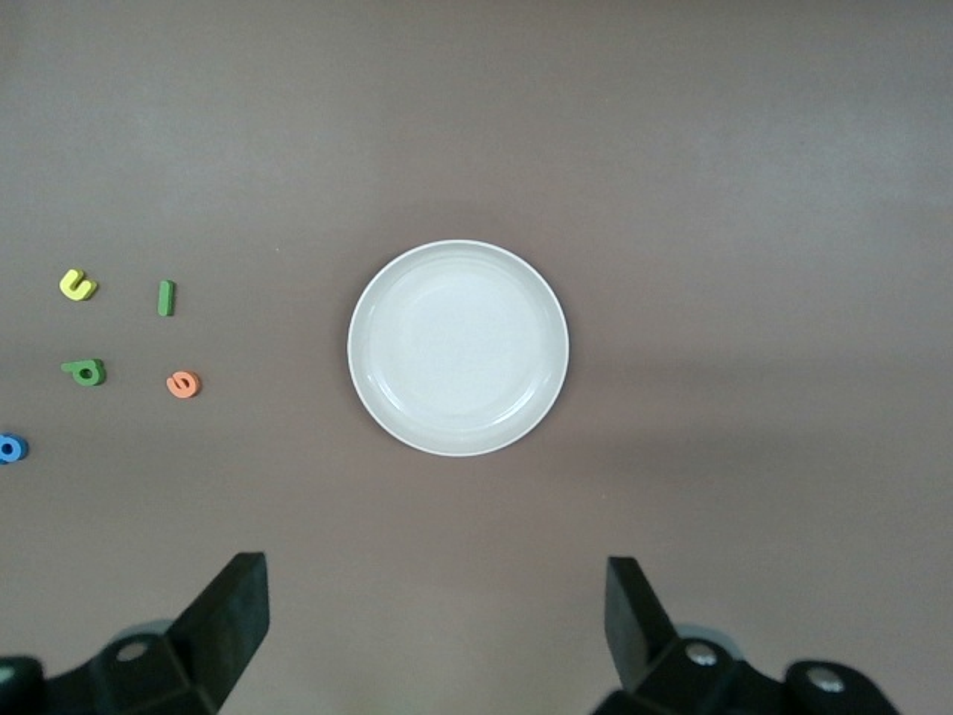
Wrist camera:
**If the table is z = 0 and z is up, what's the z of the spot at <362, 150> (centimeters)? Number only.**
0.0

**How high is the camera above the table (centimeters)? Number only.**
53.2

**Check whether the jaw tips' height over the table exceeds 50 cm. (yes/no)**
No

